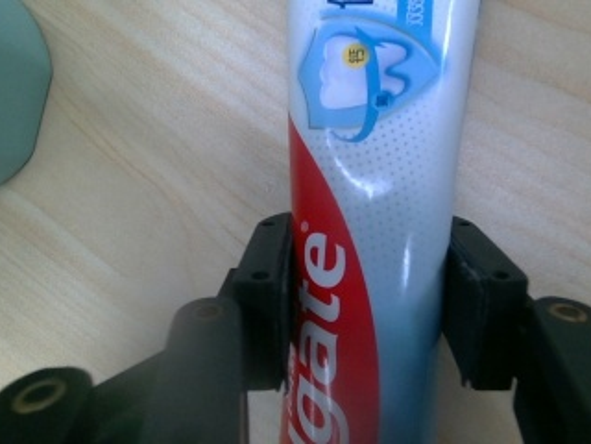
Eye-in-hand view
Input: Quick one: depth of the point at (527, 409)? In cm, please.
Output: 6.4 cm
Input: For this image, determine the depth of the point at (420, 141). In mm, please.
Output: 69 mm
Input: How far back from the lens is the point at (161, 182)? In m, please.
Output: 0.123 m
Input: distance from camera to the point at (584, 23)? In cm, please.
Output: 9.8 cm
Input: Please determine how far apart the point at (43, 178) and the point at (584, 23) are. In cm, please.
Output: 16.2 cm
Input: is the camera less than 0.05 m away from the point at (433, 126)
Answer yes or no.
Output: no
